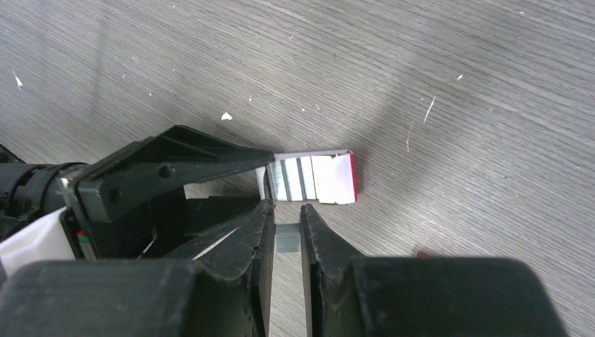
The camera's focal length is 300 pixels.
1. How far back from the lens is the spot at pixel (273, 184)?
232 mm
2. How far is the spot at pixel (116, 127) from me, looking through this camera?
302 mm
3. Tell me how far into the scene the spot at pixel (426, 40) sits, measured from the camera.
182 mm
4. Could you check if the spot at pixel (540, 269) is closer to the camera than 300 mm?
yes
